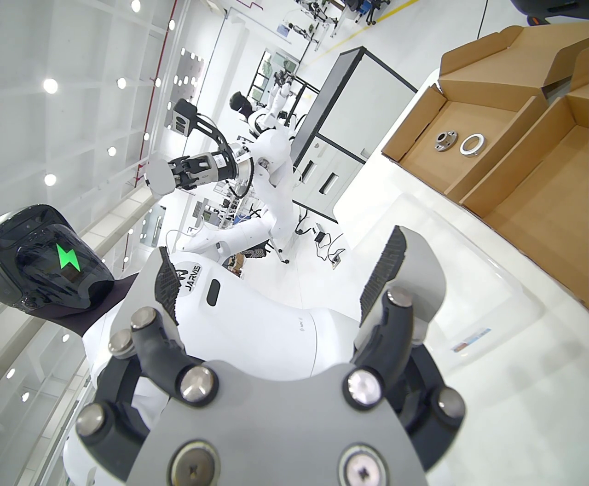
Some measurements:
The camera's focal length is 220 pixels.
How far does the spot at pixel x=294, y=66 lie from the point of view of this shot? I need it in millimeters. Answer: 4343
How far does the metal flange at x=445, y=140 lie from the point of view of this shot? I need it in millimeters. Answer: 519
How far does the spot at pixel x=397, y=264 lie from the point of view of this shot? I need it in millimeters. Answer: 82
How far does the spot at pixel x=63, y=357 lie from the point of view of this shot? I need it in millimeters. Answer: 3989
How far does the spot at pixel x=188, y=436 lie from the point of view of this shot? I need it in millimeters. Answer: 47
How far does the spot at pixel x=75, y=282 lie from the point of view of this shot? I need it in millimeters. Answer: 403
